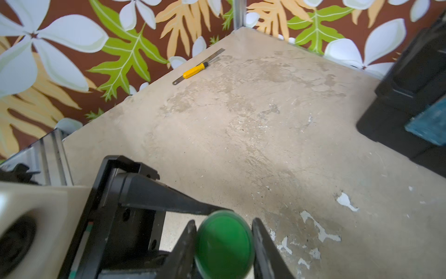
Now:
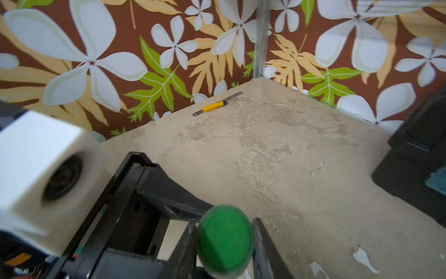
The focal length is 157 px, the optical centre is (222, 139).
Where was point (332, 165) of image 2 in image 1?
[319, 120]
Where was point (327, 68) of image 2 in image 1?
[315, 9]
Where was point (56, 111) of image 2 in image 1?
[11, 103]
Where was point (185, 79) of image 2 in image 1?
[155, 41]
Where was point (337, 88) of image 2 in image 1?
[325, 32]
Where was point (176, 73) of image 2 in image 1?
[144, 35]
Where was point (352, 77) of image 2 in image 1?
[341, 17]
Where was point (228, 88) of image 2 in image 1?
[208, 45]
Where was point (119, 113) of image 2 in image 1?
[89, 93]
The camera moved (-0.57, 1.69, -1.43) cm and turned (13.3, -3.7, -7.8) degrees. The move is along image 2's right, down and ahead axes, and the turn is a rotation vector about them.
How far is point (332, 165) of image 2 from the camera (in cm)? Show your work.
Same point in image 1: (319, 120)
Lens distortion: small
With the camera's turn undone = (319, 120) rotated by (-13.3, 3.7, 7.8) degrees = (334, 171)
Shift in y = 171 - 165 = 6 px, too small to triangulate
Depth ≈ 35.2 cm
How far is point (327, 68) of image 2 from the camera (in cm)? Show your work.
Same point in image 1: (315, 9)
Lens distortion: small, but non-square pixels can throw off triangulation
Depth ≈ 51.5 cm
